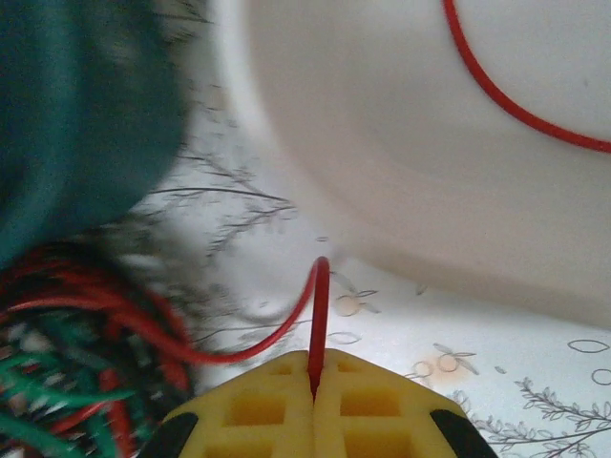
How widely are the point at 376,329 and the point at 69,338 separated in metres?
0.10

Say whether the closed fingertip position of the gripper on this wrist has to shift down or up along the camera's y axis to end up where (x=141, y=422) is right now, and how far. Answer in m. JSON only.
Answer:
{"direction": "down", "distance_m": 0.027}

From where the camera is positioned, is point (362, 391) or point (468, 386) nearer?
point (362, 391)

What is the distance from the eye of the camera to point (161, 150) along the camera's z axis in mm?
128

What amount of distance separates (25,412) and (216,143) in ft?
0.34

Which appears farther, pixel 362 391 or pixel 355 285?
pixel 355 285

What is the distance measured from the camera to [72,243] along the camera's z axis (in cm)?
15.0

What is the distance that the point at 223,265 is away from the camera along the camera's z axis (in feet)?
0.47

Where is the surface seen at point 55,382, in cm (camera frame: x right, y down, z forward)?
(-7.6, 4.6, 11.1)

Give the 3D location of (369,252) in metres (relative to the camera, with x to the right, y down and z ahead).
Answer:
(0.021, 0.008, 0.130)

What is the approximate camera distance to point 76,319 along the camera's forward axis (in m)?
0.12

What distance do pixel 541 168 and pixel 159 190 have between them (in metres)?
0.13

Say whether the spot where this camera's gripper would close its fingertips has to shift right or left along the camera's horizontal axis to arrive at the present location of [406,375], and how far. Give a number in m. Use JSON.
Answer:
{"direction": "right", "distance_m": 0.034}

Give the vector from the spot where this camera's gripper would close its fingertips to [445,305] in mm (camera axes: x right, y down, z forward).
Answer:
(46, -9, 34)

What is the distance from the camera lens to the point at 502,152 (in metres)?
0.12

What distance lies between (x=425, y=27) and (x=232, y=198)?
0.283ft

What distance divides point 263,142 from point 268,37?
0.04 m

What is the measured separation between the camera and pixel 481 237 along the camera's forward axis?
122 mm

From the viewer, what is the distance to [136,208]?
0.483ft

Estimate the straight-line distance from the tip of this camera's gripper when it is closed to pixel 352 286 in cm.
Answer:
4.5

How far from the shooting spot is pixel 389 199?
0.13 m

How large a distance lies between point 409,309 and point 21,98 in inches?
4.77

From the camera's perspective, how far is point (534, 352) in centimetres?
12.3

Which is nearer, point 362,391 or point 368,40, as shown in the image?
point 362,391

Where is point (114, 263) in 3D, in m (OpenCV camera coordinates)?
(-0.078, 0.014, 0.150)
